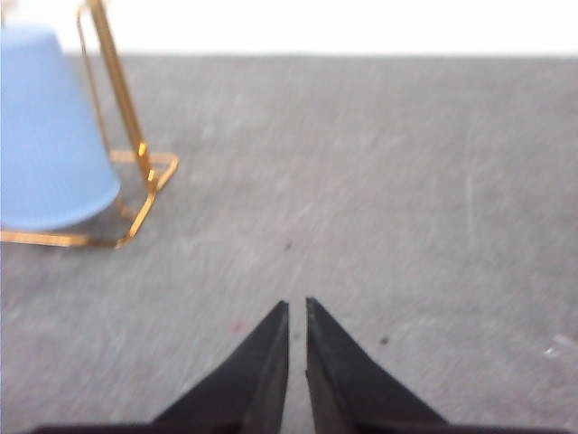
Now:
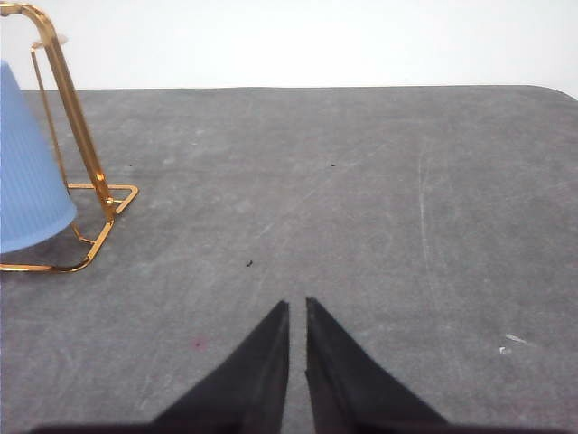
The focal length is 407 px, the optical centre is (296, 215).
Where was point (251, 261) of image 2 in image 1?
[290, 244]
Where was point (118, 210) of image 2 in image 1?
[159, 183]
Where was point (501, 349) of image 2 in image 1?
[548, 351]
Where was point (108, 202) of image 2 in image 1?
[150, 175]
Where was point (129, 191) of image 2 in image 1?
[170, 162]
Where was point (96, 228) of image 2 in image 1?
[138, 202]
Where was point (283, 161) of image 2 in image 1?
[322, 136]
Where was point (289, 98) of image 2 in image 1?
[329, 65]
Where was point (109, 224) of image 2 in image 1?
[151, 198]
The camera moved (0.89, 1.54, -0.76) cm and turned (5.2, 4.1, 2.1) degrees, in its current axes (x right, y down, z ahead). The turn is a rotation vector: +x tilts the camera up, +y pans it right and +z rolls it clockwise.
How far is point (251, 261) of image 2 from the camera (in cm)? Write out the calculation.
Same point in image 1: (290, 244)
Lens distortion: small
Without the rotation = (290, 244) rotated by (-5.2, -4.1, -2.1) degrees = (262, 282)
Shift in y = 282 − 261 = 21 px
Pixels from centre = 282 − 215 = 67 px
Depth = (focal length × move down − pixels from centre × move ahead) ÷ shift = (407 × 1.54 − 67 × (-0.76)) ÷ 21 = (626.78 − (-50.92)) ÷ 21 = 677.7 ÷ 21 = 32.3 cm
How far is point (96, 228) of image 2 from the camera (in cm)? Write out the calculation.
Same point in image 1: (138, 202)
Lens distortion: small
Without the rotation = (138, 202) rotated by (-5.2, -4.1, -2.1) degrees = (103, 246)
Shift in y = 246 − 228 = 18 px
Pixels from centre = 246 − 215 = 31 px
Depth = (focal length × move down − pixels from centre × move ahead) ÷ shift = (407 × 1.54 − 31 × (-0.76)) ÷ 18 = (626.78 − (-23.56)) ÷ 18 = 650.34 ÷ 18 = 36.1 cm
